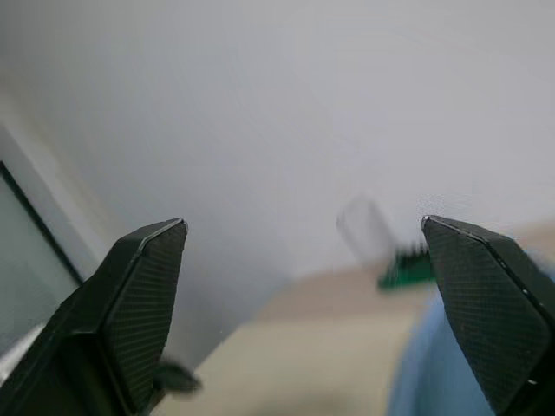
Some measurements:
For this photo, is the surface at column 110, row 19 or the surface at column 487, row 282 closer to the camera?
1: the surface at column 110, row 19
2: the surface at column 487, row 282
2
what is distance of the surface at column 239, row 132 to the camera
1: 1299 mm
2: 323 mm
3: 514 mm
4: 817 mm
4
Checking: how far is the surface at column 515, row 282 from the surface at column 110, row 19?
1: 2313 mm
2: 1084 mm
2
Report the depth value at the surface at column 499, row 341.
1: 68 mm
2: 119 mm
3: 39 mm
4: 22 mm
1
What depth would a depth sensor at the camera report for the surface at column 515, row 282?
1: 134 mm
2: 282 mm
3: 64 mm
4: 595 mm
3
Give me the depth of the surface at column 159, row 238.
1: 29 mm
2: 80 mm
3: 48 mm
2
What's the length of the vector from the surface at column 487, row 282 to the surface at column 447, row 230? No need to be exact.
20 mm
